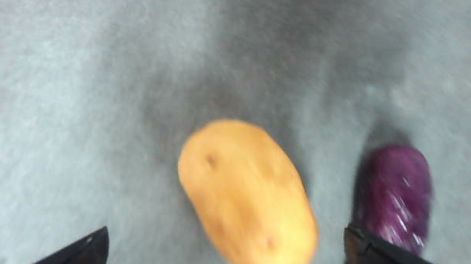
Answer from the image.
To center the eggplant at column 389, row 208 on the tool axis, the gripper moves 9.5 centimetres right and 2.4 centimetres down.
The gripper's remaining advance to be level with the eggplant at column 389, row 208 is 7.1 centimetres.
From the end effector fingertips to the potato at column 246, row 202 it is 4.3 centimetres.
